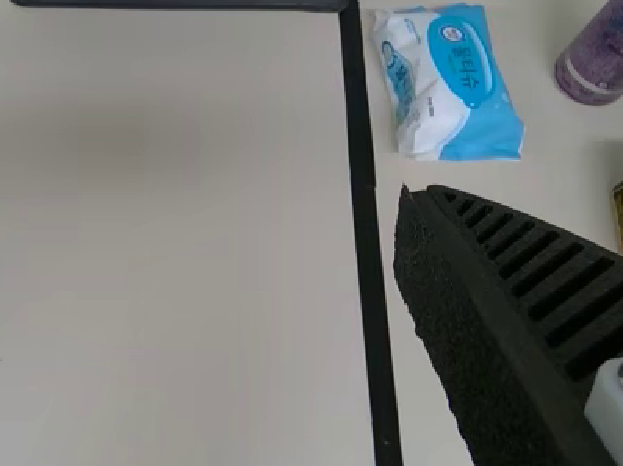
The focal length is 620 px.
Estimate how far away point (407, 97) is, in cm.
46.6
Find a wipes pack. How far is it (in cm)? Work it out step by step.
Position in the image: (456, 114)
Endpoints: (432, 12), (465, 160)
Size in the image = √((465 − 432)² + (160 − 12)²) = 152 px
Actual size ≈ 11.7 cm
Depth = focal length × actual size ÷ size in the image = 620 × 11.7 ÷ 152 = 47.7 cm
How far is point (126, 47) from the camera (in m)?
0.518
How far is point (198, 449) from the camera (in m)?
0.391
